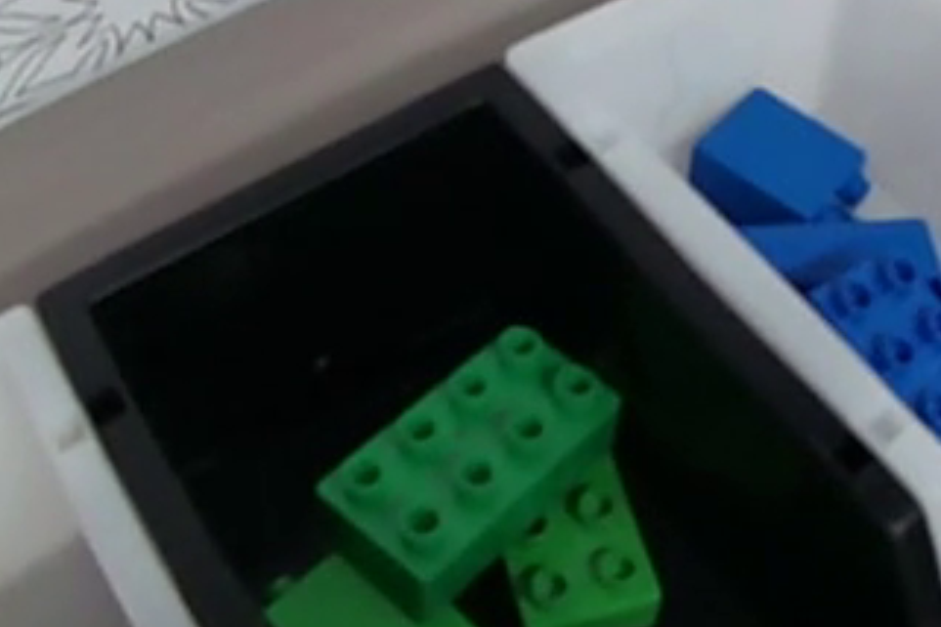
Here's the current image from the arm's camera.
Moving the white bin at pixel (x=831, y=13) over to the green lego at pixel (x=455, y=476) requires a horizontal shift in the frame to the left.
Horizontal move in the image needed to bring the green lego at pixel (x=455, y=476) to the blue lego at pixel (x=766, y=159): right.
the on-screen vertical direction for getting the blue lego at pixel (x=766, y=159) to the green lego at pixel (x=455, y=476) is down
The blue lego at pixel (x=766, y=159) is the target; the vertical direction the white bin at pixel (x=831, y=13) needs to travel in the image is down.
